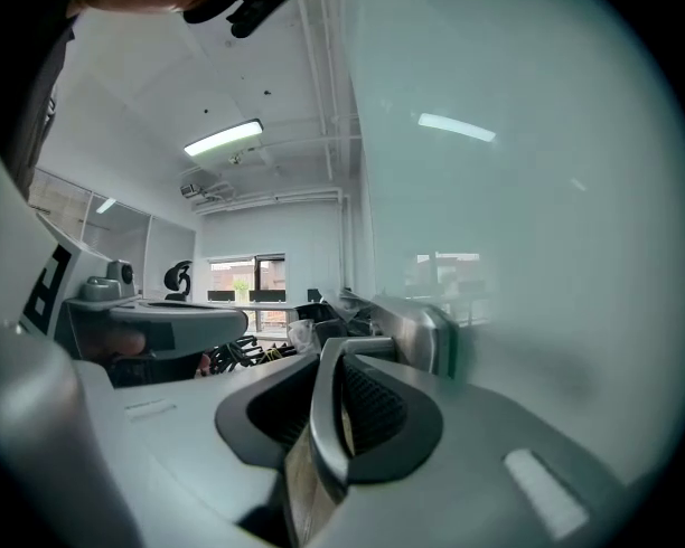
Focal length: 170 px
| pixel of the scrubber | No scrubber in view |
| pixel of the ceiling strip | column 222, row 137 |
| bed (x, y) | Not in the image |
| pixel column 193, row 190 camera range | 273 cm |
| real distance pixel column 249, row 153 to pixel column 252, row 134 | 158 cm |
